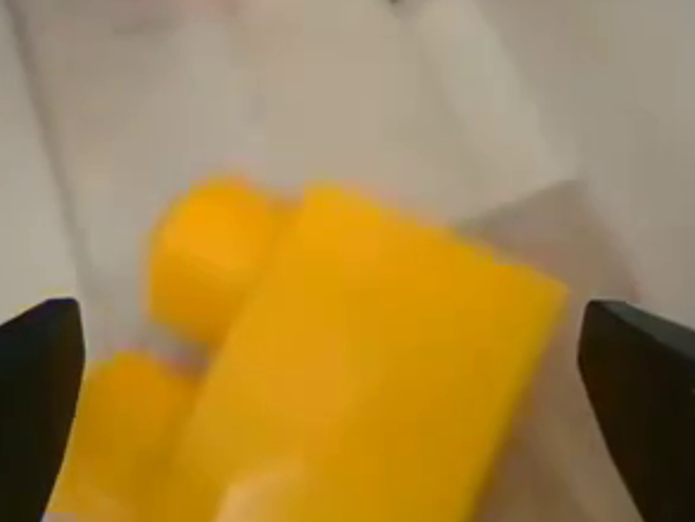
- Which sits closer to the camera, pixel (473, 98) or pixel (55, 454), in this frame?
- pixel (55, 454)
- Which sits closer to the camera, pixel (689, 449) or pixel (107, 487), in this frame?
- pixel (689, 449)
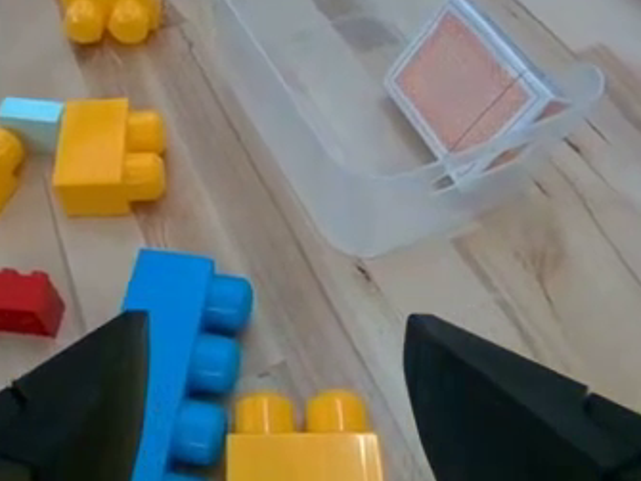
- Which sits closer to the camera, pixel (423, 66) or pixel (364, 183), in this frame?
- pixel (364, 183)
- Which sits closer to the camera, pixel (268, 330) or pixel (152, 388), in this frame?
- pixel (152, 388)
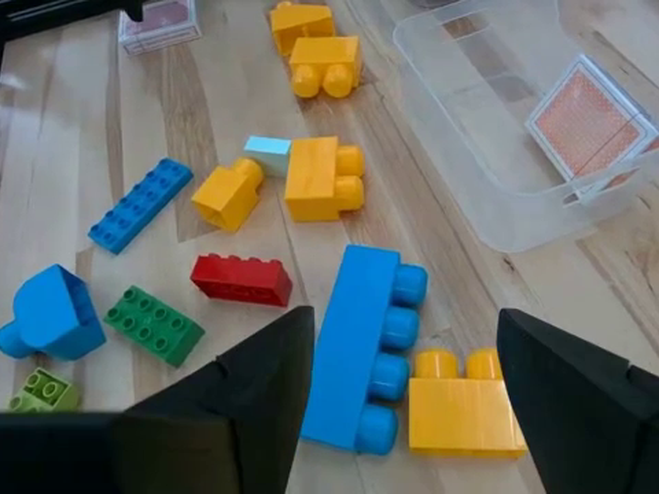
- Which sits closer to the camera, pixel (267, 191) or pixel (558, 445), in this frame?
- pixel (558, 445)
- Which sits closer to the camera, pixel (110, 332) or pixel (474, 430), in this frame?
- pixel (474, 430)
